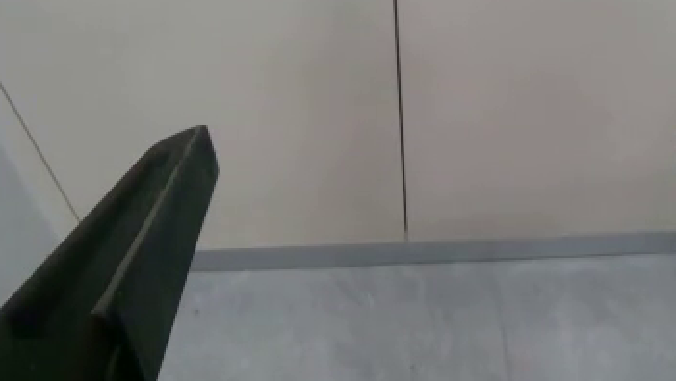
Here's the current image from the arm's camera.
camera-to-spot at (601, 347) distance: 81.7 centimeters
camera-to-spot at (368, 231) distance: 82.6 centimeters
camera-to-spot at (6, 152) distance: 75.0 centimeters
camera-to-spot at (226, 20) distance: 60.5 centimeters
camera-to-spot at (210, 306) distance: 93.4 centimeters
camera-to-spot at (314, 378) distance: 83.7 centimeters
